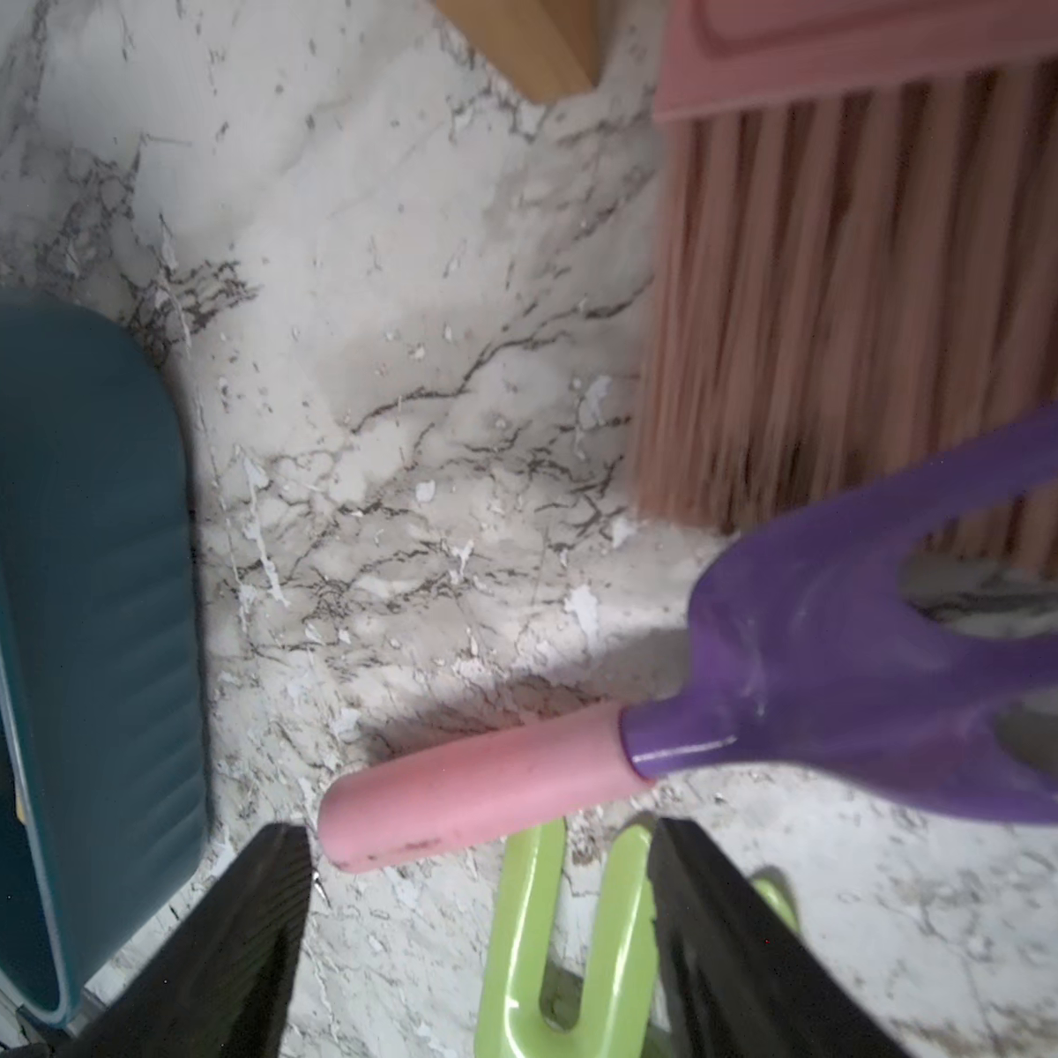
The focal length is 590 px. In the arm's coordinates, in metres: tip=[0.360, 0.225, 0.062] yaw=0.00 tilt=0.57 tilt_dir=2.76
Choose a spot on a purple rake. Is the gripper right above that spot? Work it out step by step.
Purple rake: at (800, 666)
Where the gripper would land: (548, 749)
Error right in the picture ~ 0.042 m
Error up in the picture ~ 0.032 m
Picture right, in the arm's axes = (cos(yaw), sin(yaw)) = (cos(0.00), sin(0.00)) = (1.000, 0.000)
Picture up, in the arm's axes = (-sin(yaw), cos(yaw)) = (0.000, 1.000)
Move = error right * picture right + error up * picture up = 0.042 * (1.000, 0.000) + 0.032 * (0.000, 1.000) = (0.042, 0.032) m
Goal = tip + move = (0.360, 0.225) + (0.042, 0.032) = (0.402, 0.257) m
Distance to move = sqrt(0.042**2 + 0.032**2) = 0.053 m
Lined up (within 0.02 m)? 0.053 >= 0.02, so no
